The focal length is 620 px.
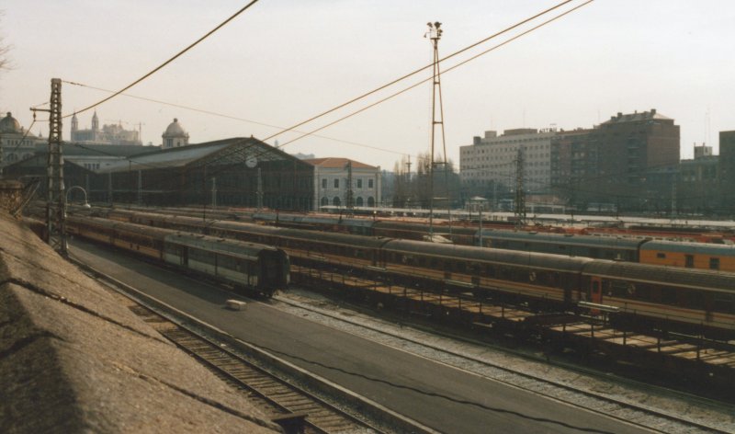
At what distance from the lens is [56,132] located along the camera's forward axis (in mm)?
29906

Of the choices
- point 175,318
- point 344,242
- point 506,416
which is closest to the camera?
point 506,416

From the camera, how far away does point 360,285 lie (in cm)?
3566

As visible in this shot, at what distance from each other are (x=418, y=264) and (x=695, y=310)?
1585cm

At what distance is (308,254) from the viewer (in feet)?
152

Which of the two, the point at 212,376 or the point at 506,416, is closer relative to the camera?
the point at 212,376

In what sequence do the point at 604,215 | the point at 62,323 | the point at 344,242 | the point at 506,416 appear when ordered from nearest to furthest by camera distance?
the point at 62,323 < the point at 506,416 < the point at 344,242 < the point at 604,215

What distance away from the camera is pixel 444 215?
3118 inches

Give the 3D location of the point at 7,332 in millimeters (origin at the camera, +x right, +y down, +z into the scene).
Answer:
(-3824, 1226, 6559)

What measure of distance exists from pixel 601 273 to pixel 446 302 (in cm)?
722

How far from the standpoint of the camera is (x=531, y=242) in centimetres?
3947

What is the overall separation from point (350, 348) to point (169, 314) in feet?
36.4

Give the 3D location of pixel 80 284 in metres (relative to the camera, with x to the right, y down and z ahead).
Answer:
(-5.95, 1.40, 12.78)

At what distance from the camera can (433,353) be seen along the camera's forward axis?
23000mm

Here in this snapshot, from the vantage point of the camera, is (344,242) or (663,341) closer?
(663,341)

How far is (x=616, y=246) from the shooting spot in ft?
115

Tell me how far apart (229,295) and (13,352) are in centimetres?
3031

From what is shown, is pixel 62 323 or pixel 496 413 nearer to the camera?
pixel 62 323

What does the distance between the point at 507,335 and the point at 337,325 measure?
24.6 feet

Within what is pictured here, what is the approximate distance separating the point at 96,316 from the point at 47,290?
2.69 ft

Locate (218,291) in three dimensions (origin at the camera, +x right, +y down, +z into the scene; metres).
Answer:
(-8.98, 4.50, 37.09)

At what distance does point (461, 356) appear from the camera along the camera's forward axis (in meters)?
22.4

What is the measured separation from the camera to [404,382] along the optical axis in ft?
63.0
